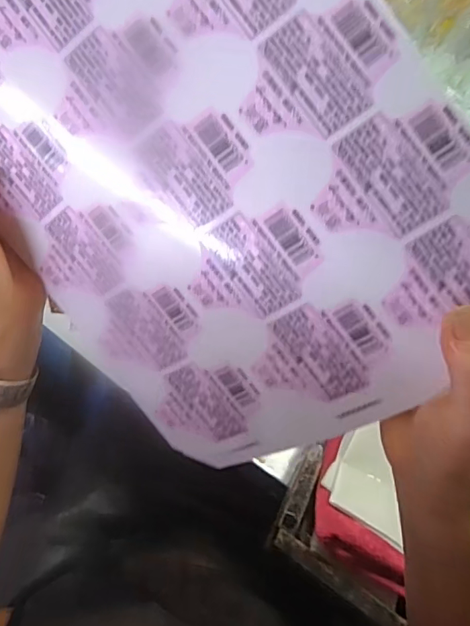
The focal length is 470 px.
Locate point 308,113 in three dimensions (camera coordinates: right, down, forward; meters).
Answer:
(0.034, -0.096, 0.215)

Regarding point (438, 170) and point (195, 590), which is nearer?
point (438, 170)

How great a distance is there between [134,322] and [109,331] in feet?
0.07

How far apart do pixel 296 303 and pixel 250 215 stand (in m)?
0.05

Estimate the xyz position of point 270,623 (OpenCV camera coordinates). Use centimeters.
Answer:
(1.9, 19.8, 36.6)

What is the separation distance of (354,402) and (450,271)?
8.6 cm

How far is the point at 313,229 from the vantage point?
236 millimetres

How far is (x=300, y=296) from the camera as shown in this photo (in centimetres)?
25.1

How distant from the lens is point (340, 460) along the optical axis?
1.498ft

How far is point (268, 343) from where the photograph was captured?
10.61 inches

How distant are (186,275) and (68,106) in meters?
0.11

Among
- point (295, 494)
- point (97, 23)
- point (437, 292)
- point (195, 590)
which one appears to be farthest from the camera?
point (295, 494)

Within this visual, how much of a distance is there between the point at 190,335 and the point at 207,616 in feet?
0.63

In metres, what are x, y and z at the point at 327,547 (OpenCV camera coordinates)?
(0.068, 0.177, 0.432)

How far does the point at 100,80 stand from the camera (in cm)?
21.5

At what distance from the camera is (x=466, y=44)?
499 millimetres

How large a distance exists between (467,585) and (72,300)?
25.6 centimetres

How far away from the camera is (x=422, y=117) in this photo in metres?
0.21

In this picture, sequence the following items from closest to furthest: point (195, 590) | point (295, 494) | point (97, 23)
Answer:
point (97, 23) < point (195, 590) < point (295, 494)

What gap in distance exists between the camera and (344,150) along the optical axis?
0.22 m

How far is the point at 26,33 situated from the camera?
8.22 inches

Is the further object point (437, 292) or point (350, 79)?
point (437, 292)

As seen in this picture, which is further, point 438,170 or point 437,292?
point 437,292
